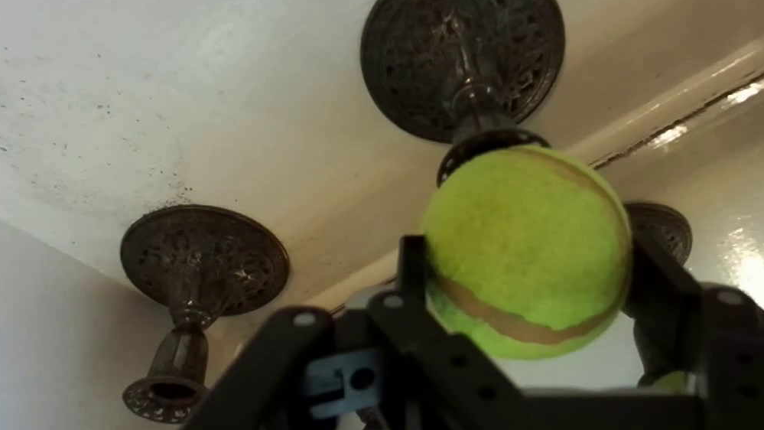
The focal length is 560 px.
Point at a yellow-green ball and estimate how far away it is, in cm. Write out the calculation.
Location: (529, 270)
Opposite edges: (519, 146), (538, 359)
Apparent span = sqrt((538 - 519)**2 + (359 - 146)**2) = 214 px
Actual span ~ 6.0 cm
Distance from the camera = focal length * actual span / apparent span = 560 * 6.0 / 214 = 15.7 cm
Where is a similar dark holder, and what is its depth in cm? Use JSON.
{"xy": [202, 263], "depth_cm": 31.0}
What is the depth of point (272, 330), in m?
0.11
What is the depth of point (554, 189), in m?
0.15
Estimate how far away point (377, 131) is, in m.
0.28
